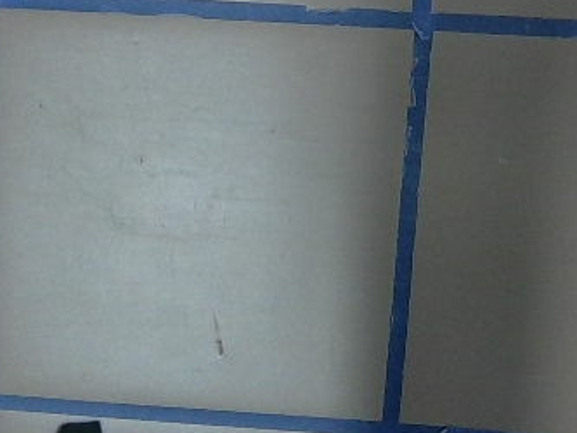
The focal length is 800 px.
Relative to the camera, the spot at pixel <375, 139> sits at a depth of 44.6cm.
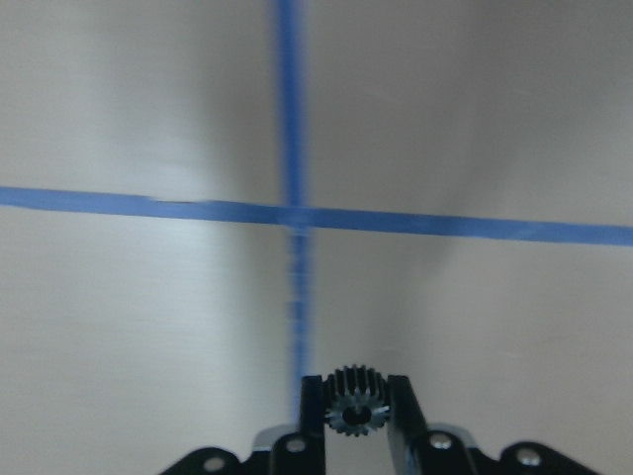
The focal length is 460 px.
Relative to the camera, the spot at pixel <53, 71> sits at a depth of 18.9cm.
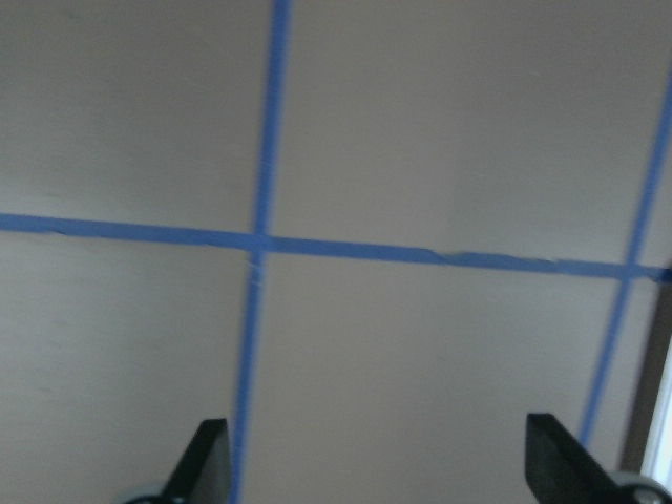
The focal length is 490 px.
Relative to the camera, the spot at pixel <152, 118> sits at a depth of 27.3cm.
